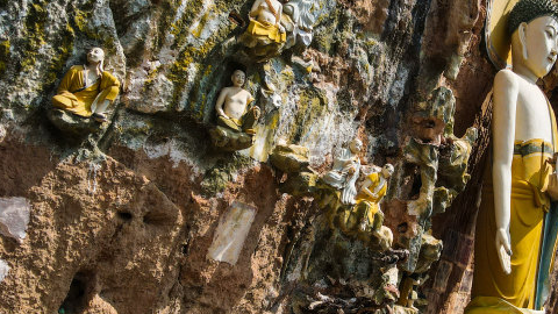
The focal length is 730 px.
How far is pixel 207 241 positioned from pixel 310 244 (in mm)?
812

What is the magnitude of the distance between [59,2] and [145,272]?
4.68ft

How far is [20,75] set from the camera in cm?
350

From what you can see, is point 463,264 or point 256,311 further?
point 463,264

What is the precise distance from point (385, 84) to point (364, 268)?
4.16ft

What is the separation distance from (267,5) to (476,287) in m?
2.71

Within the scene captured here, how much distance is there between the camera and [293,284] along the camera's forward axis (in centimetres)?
467

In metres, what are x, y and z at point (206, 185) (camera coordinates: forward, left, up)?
(4.07, 0.39, -0.16)

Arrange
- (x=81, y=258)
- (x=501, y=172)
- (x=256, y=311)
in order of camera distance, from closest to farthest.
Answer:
(x=81, y=258) < (x=256, y=311) < (x=501, y=172)

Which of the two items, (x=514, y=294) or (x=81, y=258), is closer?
(x=81, y=258)

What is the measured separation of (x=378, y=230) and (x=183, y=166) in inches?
54.4

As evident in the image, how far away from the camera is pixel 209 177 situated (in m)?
4.09

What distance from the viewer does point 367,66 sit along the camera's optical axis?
190 inches

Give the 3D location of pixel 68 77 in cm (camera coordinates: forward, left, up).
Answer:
(353, 98, 37)

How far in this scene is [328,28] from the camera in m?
4.59

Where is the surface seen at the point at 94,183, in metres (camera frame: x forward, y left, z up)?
(3.73, 0.91, -0.13)

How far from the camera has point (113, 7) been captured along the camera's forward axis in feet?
12.4

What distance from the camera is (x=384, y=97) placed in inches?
199

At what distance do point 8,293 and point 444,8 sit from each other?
3.47 m

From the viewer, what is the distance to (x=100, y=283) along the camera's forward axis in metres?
3.88

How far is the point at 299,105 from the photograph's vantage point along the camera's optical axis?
4517 millimetres

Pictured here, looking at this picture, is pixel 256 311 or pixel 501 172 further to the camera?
pixel 501 172

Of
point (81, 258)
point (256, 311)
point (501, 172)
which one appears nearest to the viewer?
point (81, 258)
